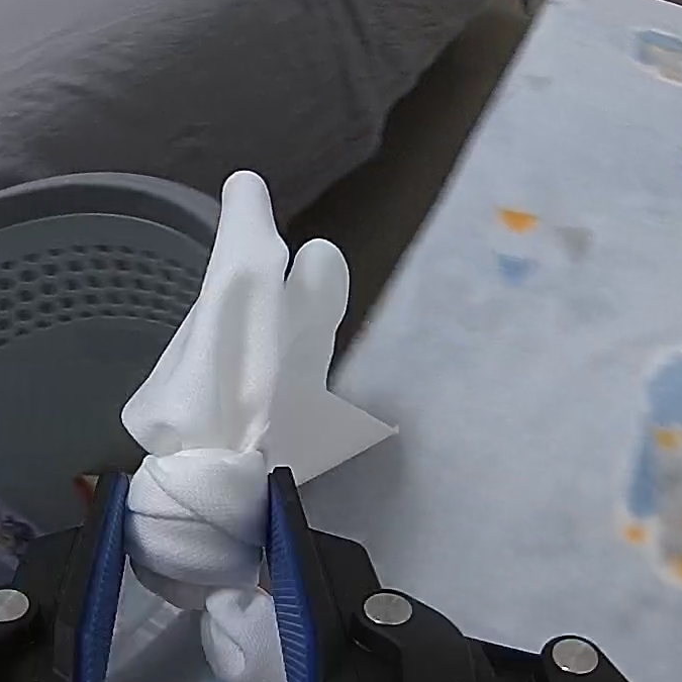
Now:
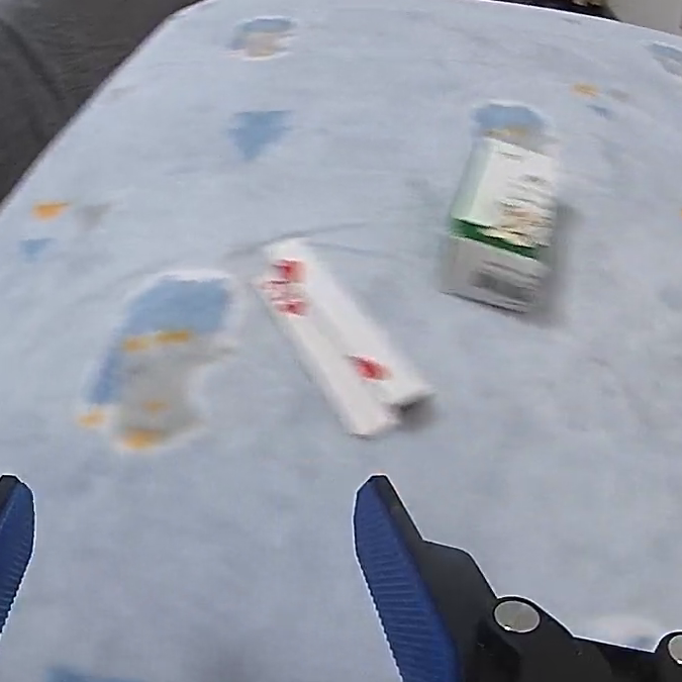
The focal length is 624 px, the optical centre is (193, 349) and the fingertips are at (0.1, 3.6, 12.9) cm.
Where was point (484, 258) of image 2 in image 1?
out of view
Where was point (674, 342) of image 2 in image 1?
out of view
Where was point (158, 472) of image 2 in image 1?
out of view
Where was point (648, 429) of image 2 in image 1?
out of view
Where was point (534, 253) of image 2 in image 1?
out of view
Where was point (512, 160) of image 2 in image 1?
out of view
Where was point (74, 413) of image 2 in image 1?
[615, 522]
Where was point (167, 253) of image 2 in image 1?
[672, 320]
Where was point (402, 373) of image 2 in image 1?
out of view
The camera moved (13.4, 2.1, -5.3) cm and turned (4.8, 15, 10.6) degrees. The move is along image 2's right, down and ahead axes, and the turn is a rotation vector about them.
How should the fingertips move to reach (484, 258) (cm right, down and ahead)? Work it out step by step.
Match in image 1: out of view, so can't triangulate
Depth by eye ≈ 21.0 cm
Right of the camera ≈ 10.7 cm
Down from the camera ≈ -3.3 cm
Offset = (right, down, depth) - fingertips = (10.7, -3.3, 21.0) - (0.1, 3.6, 12.9) = (10.6, -6.9, 8.1) cm
Is that point where the fingertips would close? no
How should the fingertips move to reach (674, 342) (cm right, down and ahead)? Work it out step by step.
Match in image 1: out of view, so can't triangulate
Depth by eye ≈ 19.6 cm
Right of the camera ≈ 19.4 cm
Down from the camera ≈ -0.3 cm
Offset = (right, down, depth) - fingertips = (19.4, -0.3, 19.6) - (0.1, 3.6, 12.9) = (19.3, -3.9, 6.7) cm
Is that point where the fingertips would close? no
